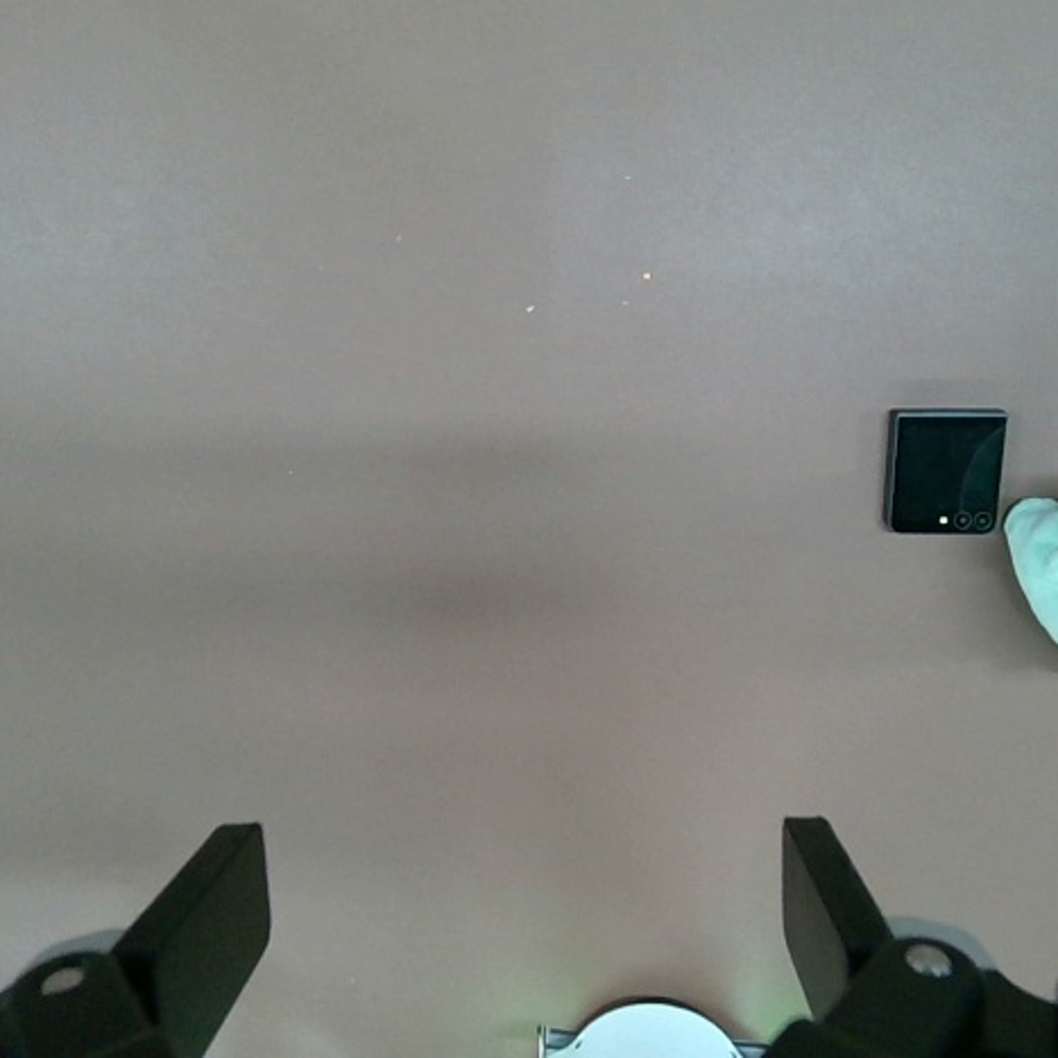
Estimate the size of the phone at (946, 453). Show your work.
Real span ≈ 8.5 cm
Edge pixels: (941, 534), (949, 409)
Apparent span = √((949 - 941)² + (534 - 409)²) = 125 px
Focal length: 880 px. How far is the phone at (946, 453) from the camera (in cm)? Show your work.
Depth = focal length · real span / apparent span = 880 · 8.5 / 125 = 59.8 cm
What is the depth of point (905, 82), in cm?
53.9
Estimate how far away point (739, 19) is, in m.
0.537
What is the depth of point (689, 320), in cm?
58.3
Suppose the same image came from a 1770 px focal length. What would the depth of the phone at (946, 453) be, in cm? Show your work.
Depth = focal length · real span / apparent span = 1770 · 8.5 / 125 = 120.4 cm
